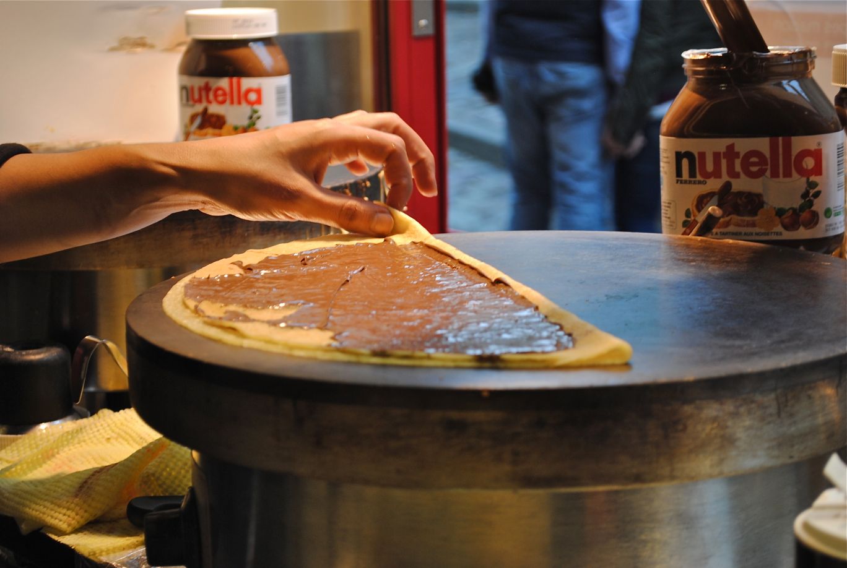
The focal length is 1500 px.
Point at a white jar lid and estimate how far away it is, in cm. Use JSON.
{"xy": [231, 23], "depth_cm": 124.3}
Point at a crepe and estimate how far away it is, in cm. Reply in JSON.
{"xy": [389, 318], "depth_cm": 80.9}
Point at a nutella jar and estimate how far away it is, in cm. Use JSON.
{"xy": [232, 73], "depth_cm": 125.2}
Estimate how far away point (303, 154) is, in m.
0.96
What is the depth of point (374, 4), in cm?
165.5
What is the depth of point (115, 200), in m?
0.96
